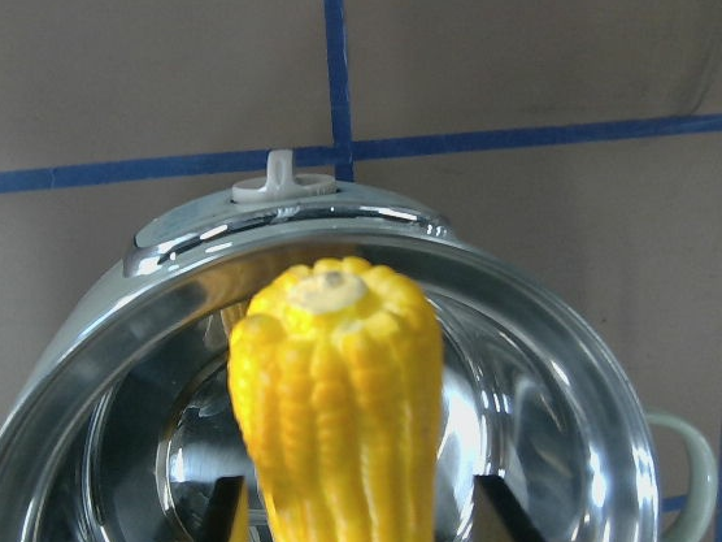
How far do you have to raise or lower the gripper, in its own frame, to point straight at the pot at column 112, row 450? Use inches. down: 0.9 in
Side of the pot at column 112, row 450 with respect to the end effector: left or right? left
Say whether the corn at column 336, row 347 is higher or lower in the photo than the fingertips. higher
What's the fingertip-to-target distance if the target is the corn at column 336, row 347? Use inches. 1.7 in
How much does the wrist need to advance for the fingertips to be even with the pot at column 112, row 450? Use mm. 99 mm
